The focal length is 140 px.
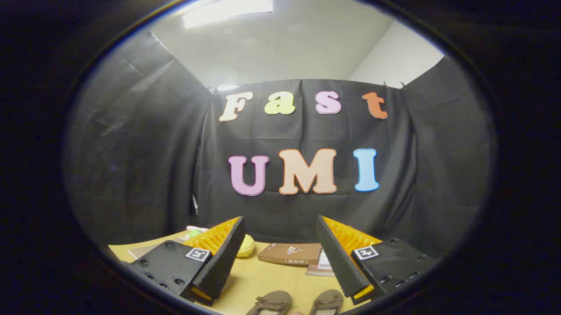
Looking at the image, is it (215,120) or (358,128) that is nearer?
(358,128)

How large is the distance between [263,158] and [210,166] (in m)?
0.453

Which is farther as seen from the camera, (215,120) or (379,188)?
(215,120)

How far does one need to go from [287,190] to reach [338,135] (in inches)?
22.06

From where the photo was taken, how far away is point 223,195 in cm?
100.1

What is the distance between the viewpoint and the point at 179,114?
2.640 feet

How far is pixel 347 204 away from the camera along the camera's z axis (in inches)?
32.72

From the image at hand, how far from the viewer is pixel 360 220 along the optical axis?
2.545 ft

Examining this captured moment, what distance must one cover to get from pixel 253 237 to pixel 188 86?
148.2 centimetres

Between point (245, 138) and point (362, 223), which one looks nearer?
point (362, 223)

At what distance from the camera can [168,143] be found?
2.391 ft

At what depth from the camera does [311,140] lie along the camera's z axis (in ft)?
3.175

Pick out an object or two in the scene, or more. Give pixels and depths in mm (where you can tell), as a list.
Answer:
- flat brown box (289, 253): 515 mm
- wooden table (263, 280)

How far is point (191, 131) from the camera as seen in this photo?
37.53 inches

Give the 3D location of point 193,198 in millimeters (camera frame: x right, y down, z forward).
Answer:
(-726, 327, 965)

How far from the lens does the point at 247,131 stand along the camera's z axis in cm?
107.9

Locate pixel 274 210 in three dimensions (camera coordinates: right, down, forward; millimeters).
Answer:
(-67, 367, 926)

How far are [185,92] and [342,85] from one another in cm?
133.4
